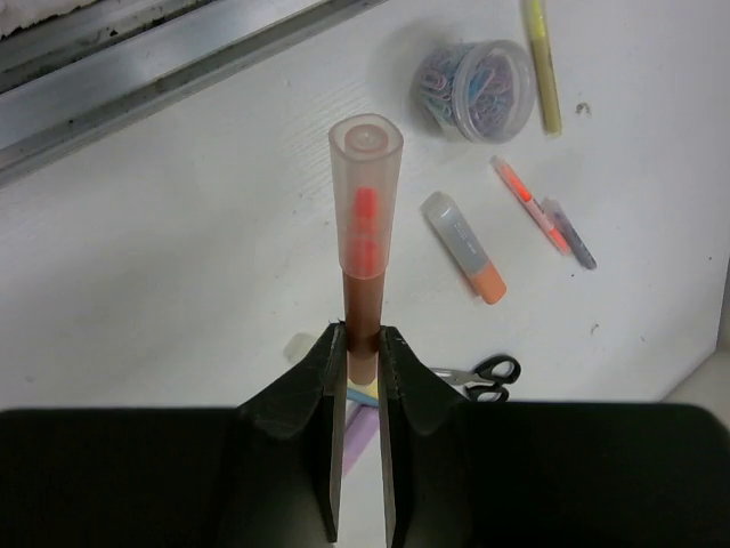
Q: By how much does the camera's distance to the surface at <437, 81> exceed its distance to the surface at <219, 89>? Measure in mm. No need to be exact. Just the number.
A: 37
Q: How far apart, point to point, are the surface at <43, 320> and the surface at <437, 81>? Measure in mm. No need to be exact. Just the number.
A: 264
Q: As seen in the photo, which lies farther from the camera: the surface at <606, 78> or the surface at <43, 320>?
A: surface at <606, 78>
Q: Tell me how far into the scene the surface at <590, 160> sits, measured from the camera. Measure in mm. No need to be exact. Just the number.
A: 412
